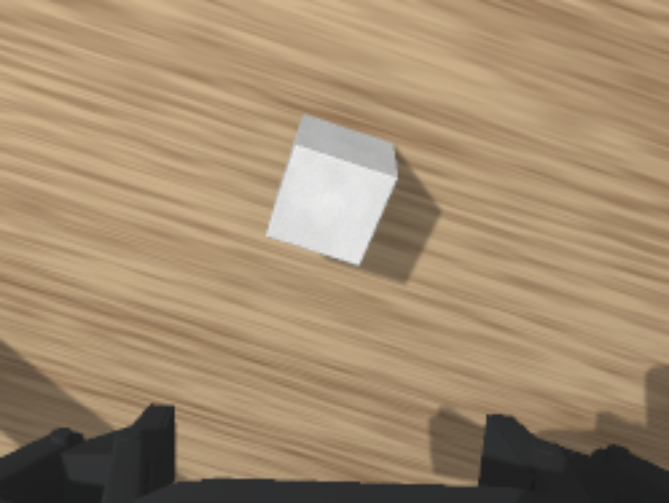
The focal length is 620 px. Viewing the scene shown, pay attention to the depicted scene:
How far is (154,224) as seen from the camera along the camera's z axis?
0.323m

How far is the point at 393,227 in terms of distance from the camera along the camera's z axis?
1.051ft

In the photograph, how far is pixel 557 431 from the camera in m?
0.383

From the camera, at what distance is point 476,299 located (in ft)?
1.115

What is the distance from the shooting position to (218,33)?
0.277 meters

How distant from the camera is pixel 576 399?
1.216ft

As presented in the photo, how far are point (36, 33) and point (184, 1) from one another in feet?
0.236

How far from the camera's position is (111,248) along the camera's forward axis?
0.331m

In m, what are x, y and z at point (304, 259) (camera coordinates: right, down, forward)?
(-0.017, 0.005, 0.331)

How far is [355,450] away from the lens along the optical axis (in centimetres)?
39.8

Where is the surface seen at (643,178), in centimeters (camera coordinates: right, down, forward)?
(14.1, -3.2, 30.5)
